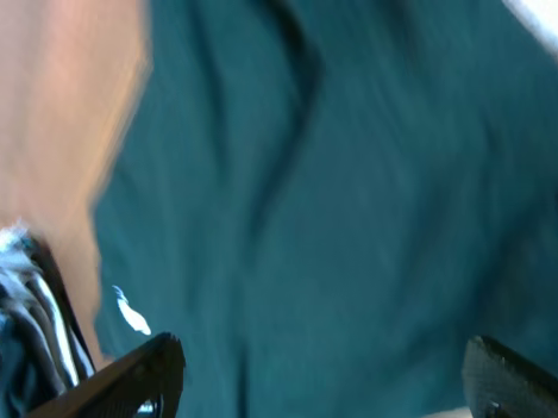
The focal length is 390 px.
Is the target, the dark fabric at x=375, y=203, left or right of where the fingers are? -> right
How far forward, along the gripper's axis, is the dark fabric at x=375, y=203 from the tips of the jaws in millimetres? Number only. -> 89
